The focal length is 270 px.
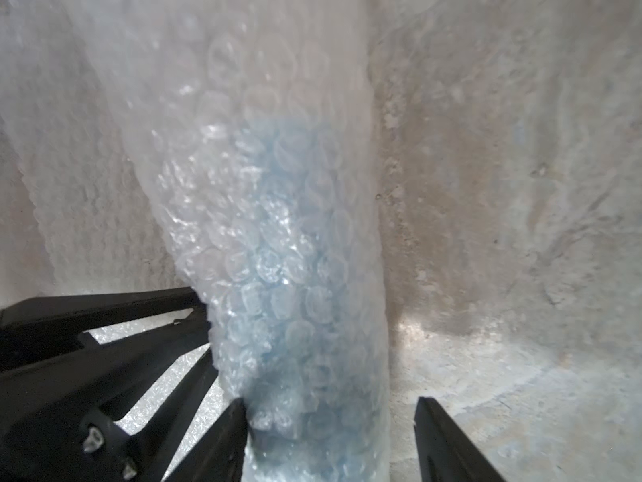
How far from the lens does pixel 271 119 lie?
7.3cm

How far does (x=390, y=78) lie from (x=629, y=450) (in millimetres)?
169

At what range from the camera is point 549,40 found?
0.086m

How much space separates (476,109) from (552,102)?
2.3 centimetres

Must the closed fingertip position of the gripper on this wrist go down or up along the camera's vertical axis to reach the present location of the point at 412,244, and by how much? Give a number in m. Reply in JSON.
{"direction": "up", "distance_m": 0.053}

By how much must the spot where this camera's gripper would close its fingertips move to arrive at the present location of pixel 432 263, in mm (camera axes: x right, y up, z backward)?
(43, 46, -20)

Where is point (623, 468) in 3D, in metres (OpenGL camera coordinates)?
(0.125, -0.087, -0.102)

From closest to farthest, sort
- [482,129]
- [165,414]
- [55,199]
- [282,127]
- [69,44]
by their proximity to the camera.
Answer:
[282,127] → [482,129] → [165,414] → [69,44] → [55,199]

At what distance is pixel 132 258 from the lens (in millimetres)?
178

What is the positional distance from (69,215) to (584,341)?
0.293 metres

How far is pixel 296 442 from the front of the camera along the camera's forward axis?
0.087 metres

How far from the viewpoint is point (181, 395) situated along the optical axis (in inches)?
4.85

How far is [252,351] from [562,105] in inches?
5.05

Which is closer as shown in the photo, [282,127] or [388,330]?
[282,127]

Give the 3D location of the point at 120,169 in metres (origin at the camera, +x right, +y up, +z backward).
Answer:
(-0.117, 0.038, -0.165)

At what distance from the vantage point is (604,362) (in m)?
0.097

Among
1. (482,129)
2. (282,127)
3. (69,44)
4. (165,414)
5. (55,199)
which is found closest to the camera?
(282,127)

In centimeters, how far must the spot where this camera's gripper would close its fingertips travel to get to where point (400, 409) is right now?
5.9

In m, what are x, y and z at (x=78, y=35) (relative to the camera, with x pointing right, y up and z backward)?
(-0.127, 0.100, -0.152)

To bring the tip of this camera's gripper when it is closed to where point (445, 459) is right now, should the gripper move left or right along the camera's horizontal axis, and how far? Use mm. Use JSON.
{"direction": "right", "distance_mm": 28}

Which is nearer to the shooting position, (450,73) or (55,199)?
(450,73)

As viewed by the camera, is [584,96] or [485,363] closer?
[584,96]

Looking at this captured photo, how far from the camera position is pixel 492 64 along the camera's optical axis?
93 millimetres

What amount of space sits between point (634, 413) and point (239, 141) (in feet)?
0.555

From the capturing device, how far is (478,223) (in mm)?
104

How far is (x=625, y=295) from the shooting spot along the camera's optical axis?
0.092 metres
